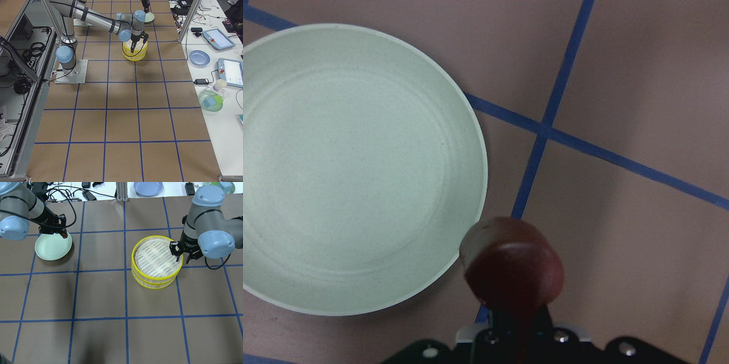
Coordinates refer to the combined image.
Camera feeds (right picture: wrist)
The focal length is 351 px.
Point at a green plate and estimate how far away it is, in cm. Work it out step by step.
Location: (349, 166)
Opposite edges: (365, 28), (365, 312)
Size in the image = 312 - 28 = 284 px
Real size ≈ 19.8 cm
Depth = focal length * real size / size in the image = 351 * 19.8 / 284 = 24.5 cm
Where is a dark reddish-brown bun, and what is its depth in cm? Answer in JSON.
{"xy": [510, 270], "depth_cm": 13.8}
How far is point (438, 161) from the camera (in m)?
0.274
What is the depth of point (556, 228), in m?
0.307
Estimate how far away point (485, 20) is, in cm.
27.9
